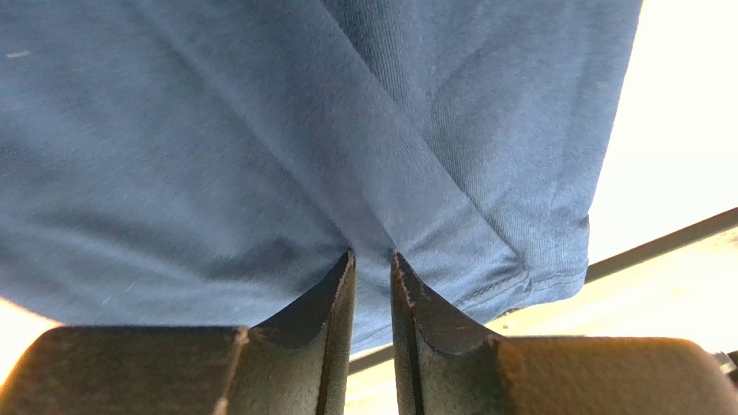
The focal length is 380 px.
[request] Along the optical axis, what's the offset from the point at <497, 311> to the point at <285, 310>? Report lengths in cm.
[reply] Around -12.6 cm
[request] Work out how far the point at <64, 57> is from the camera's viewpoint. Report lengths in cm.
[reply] Around 7.3 cm
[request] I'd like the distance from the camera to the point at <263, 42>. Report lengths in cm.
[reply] Around 8.2 cm
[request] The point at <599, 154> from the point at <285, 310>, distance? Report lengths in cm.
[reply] Around 12.0 cm
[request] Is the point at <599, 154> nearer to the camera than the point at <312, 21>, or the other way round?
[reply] The point at <312, 21>
